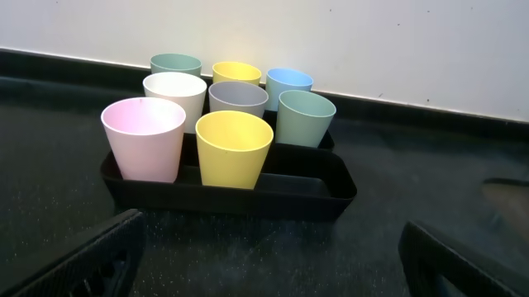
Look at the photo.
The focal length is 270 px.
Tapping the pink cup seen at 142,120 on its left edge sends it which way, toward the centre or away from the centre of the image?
toward the centre
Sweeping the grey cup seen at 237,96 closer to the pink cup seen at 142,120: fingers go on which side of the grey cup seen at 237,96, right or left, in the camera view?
right
